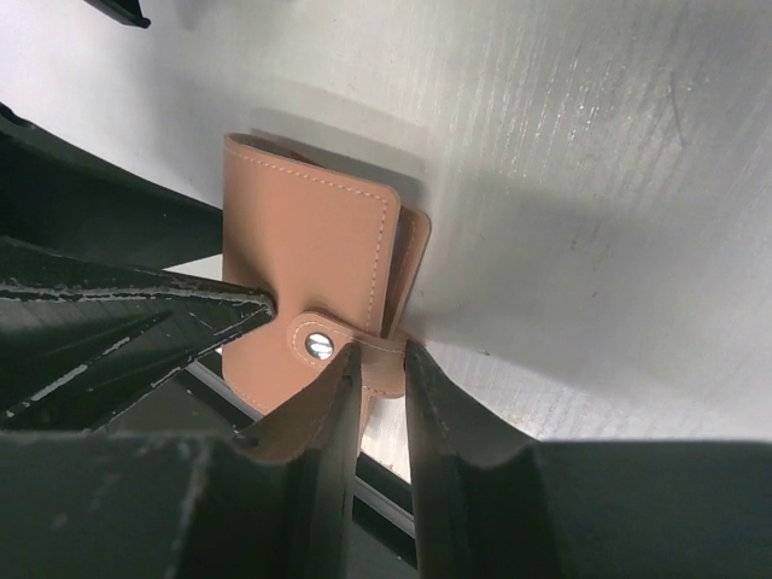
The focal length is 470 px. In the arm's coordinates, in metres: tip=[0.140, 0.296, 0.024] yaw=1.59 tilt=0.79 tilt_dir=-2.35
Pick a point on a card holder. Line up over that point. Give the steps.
Card holder: at (328, 240)
Going straight down, the gripper lands at: (383, 351)
Gap right in the image ≈ -0.016 m
Gap up in the image ≈ 0.034 m
Image right, in the arm's axes = (cos(yaw), sin(yaw)) = (cos(1.59), sin(1.59)) = (-0.019, 1.000)
Image up, in the arm's axes = (-sin(yaw), cos(yaw)) = (-1.000, -0.019)
Move = gap right × image right + gap up × image up = -0.016 × (-0.019, 1.000) + 0.034 × (-1.000, -0.019) = (-0.034, -0.017) m
New position = tip + move = (0.140, 0.296) + (-0.034, -0.017) = (0.106, 0.279) m
Distance to move = √((-0.034)² + (-0.017)²) = 0.038 m
Already lined up (within 0.02 m)? 0.038 ≥ 0.02, so no
